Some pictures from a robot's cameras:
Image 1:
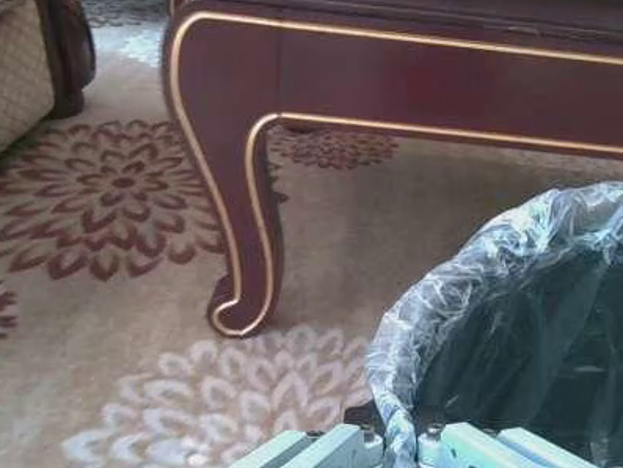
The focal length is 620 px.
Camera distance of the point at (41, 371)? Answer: The camera depth at the point at (41, 371) is 76.0cm.
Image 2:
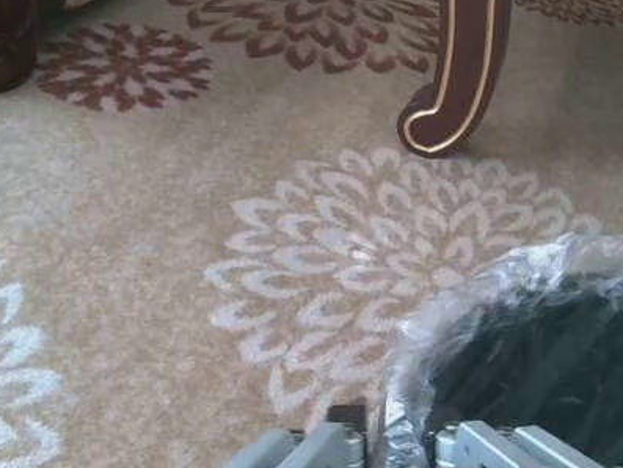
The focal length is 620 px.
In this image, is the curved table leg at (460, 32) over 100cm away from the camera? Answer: no
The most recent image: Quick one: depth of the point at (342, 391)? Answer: Seen from the camera, the point at (342, 391) lies at a depth of 50.0cm.
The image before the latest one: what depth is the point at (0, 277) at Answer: The camera sees the point at (0, 277) at a depth of 91.1cm.
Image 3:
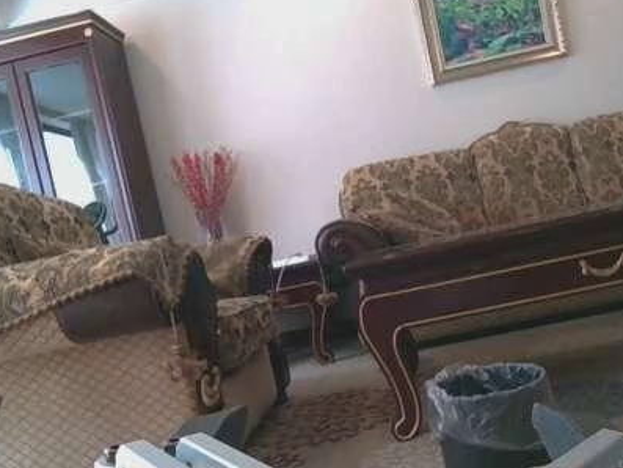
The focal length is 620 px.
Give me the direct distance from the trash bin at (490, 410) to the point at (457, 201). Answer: A string stretched from the trash bin at (490, 410) to the point at (457, 201) would measure 241.2cm.
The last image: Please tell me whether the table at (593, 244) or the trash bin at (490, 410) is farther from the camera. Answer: Seen from the camera, of the table at (593, 244) and the trash bin at (490, 410) the further one is the table.
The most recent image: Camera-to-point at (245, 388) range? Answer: From where the picture was taken, the point at (245, 388) is about 190.8cm away.
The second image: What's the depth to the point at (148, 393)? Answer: From where the picture was taken, the point at (148, 393) is about 48.4cm away.
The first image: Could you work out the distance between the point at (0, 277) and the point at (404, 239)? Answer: The straight-line distance between the point at (0, 277) and the point at (404, 239) is 62.0cm.
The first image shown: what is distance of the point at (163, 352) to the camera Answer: From where the picture was taken, the point at (163, 352) is about 79.4cm away.
